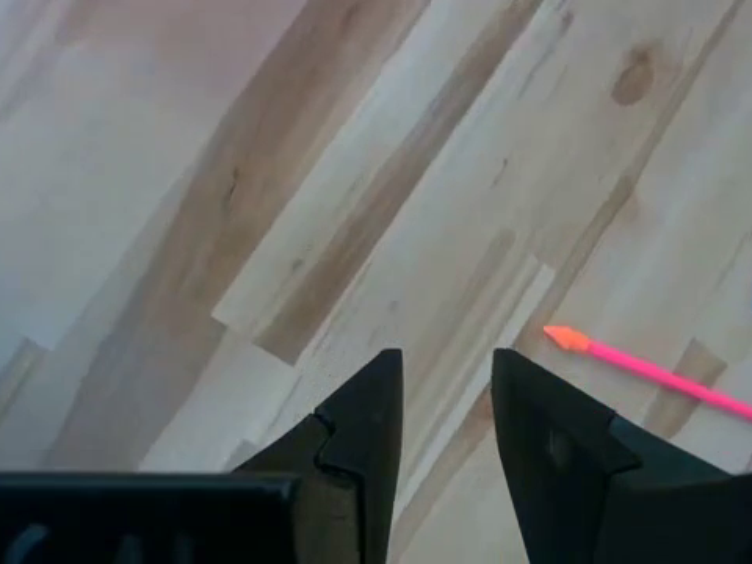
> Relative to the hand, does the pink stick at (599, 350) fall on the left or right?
Right.
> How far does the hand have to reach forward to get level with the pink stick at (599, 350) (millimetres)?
149 millimetres.
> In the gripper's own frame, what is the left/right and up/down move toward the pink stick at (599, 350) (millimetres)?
Right 92 millimetres / down 70 millimetres.
